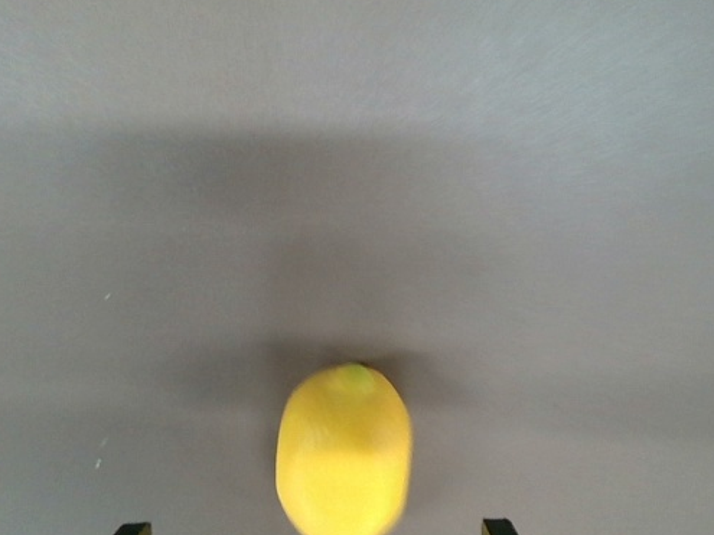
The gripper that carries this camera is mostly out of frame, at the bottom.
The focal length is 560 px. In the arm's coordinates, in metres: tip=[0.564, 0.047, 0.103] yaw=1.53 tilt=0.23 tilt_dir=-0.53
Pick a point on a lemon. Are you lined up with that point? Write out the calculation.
Lemon: at (345, 424)
Spot straight below the gripper: (344, 419)
Gap right in the image ≈ 0.000 m
Gap up in the image ≈ -0.002 m
Image right, in the arm's axes = (cos(yaw), sin(yaw)) = (cos(1.53), sin(1.53)) = (0.041, 0.999)
Image up, in the arm's axes = (-sin(yaw), cos(yaw)) = (-0.999, 0.041)
Move = gap right × image right + gap up × image up = 0.000 × (0.041, 0.999) + (-0.002) × (-0.999, 0.041) = (0.002, 0.000) m
Target = tip + move = (0.564, 0.047) + (0.002, 0.000) = (0.566, 0.047) m
Length of the move = √(0.002² + 0.000²) = 0.002 m
Lined up (within 0.02 m)? 0.002 < 0.02, so yes
